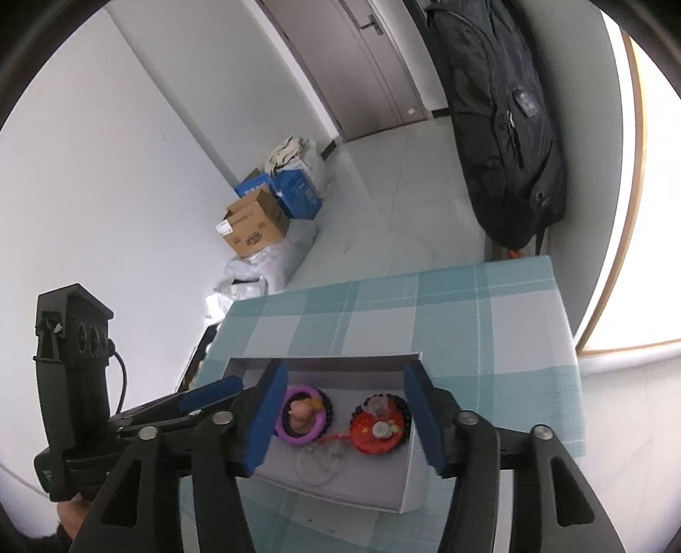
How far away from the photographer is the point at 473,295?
0.230 metres

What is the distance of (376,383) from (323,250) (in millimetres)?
1034

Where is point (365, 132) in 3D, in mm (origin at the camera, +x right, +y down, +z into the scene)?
(230, -1369, 2258)

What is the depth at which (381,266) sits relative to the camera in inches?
38.14

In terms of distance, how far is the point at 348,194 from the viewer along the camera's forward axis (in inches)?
59.19

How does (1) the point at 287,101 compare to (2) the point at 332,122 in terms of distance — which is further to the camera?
(2) the point at 332,122

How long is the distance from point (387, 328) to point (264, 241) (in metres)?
1.029

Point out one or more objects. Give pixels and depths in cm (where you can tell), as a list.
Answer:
- purple ring (301,415)
- box (327,363): 18.8 cm

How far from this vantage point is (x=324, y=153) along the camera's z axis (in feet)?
7.307

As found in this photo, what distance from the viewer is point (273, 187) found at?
123.9cm

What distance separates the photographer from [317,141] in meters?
2.128

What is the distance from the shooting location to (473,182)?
1.255 feet

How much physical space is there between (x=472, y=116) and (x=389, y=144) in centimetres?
177.8

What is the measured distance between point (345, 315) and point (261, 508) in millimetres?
224

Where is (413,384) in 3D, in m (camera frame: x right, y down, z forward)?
(0.030, 0.044, 0.100)

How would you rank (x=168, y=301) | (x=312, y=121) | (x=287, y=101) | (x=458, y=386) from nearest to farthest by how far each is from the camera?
1. (x=458, y=386)
2. (x=168, y=301)
3. (x=287, y=101)
4. (x=312, y=121)

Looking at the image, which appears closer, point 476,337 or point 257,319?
point 476,337

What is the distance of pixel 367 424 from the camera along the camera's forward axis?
0.589 feet
